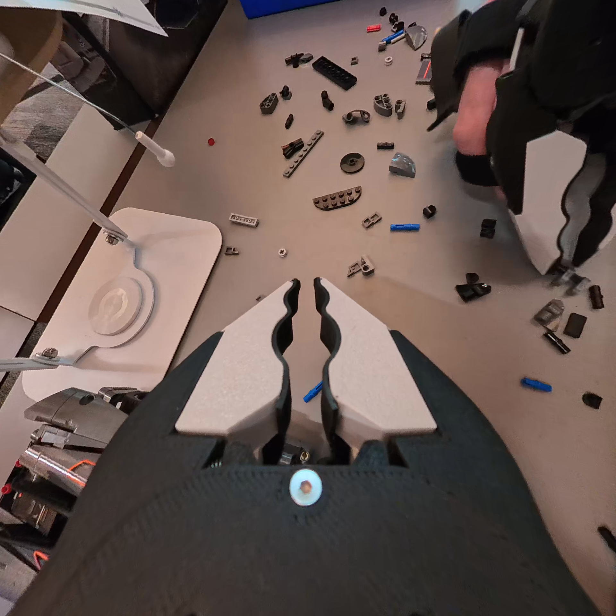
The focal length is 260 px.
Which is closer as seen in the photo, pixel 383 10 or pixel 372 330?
pixel 372 330

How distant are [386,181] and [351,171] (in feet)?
0.116

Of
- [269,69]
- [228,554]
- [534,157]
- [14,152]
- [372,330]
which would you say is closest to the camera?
[228,554]

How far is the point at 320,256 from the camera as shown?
23.9 centimetres

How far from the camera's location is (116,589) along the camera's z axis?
3.8cm

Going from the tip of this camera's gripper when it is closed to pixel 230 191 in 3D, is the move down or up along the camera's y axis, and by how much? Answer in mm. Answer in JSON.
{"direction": "up", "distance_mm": 114}

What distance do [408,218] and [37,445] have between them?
32.4cm

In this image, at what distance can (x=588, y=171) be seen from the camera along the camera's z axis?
8.04 inches

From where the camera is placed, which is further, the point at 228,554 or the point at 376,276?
the point at 376,276

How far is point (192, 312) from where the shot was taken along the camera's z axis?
0.248 meters

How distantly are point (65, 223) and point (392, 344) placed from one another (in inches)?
17.26

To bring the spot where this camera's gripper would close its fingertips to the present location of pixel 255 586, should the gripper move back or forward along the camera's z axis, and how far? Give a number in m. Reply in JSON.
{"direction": "back", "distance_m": 0.113}

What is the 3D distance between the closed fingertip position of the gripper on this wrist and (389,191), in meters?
0.150

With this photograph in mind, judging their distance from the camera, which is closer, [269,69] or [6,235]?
[269,69]

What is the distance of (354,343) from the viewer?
89 mm

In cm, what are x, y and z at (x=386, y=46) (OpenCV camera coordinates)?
(8.9, -30.0, 29.6)

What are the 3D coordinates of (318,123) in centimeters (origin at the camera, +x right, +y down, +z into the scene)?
(1.1, -20.5, 28.6)

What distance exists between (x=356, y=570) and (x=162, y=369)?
0.243 metres

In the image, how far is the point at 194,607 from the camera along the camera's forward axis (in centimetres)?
3.7

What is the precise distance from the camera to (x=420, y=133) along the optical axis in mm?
252

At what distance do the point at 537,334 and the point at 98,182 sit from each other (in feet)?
1.649

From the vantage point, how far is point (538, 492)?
158mm

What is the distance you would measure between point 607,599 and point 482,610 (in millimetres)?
205

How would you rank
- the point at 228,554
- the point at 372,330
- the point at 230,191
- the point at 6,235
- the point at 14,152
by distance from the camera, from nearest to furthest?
the point at 228,554 → the point at 372,330 → the point at 14,152 → the point at 230,191 → the point at 6,235

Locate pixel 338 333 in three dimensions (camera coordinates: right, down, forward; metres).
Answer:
(0.011, 0.009, 0.094)

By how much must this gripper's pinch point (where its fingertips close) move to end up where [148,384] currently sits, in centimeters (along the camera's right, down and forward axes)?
(-14.5, 8.5, 8.4)

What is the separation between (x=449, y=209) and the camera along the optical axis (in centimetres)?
22.3
